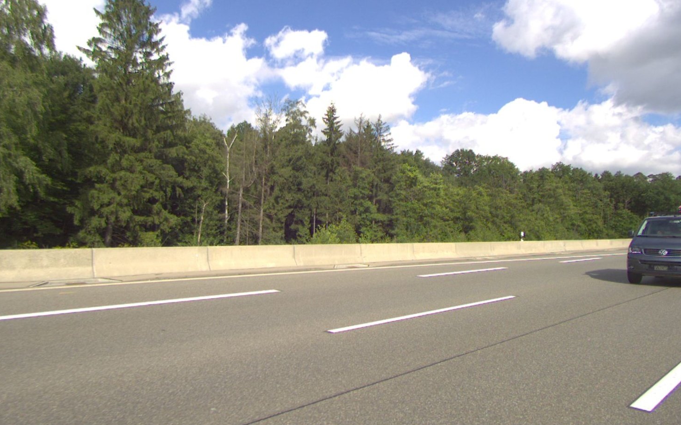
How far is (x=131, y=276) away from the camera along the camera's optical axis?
1232 cm

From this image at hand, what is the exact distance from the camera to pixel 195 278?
12906 mm

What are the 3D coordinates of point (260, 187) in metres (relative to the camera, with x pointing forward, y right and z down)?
(47.41, -8.29, -2.52)

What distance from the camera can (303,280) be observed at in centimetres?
1280

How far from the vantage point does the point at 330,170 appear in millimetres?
70188

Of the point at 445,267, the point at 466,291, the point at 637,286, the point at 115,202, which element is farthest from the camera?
the point at 115,202

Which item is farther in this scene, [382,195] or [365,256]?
[382,195]

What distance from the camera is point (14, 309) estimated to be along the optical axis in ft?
24.6

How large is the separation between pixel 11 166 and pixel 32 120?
3106 mm

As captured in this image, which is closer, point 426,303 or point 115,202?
point 426,303

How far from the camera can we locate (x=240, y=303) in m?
8.75

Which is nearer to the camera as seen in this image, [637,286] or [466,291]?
[466,291]

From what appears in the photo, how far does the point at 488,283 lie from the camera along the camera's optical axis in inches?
519

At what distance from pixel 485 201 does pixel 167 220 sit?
51.7 meters

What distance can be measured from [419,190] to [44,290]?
6700 centimetres

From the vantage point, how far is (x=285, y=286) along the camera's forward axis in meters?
11.6

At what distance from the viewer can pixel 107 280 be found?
11848 millimetres

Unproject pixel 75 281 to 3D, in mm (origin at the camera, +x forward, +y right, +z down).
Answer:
(11413, -6933, 1743)

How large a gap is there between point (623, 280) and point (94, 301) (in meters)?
14.4

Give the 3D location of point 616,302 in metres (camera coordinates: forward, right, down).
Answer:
(10.03, 5.64, 1.80)

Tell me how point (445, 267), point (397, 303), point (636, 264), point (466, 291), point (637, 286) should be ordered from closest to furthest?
point (397, 303), point (466, 291), point (637, 286), point (636, 264), point (445, 267)

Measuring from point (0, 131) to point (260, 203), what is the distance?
2607cm

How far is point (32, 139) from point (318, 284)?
93.0 ft
